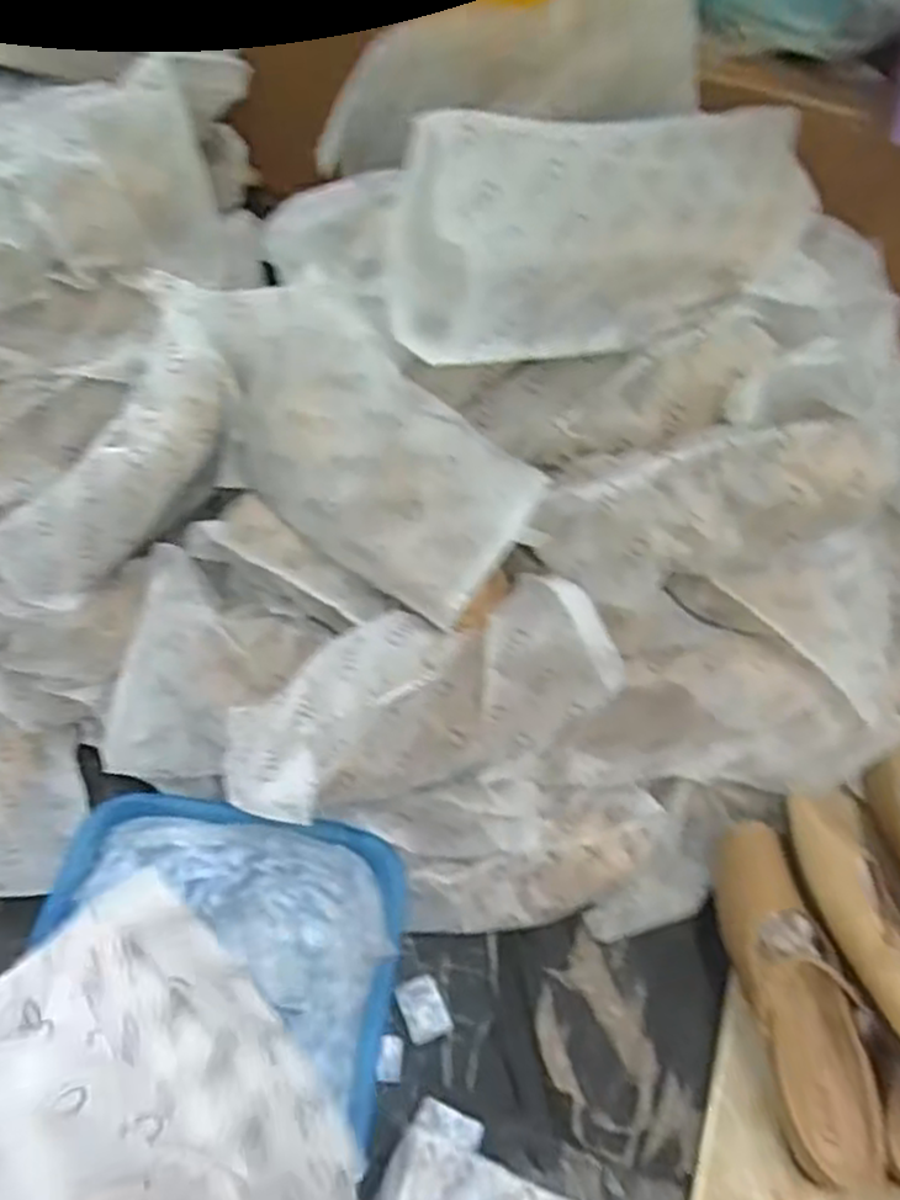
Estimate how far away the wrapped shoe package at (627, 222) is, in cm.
58.1
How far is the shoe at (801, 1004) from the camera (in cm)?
62.8
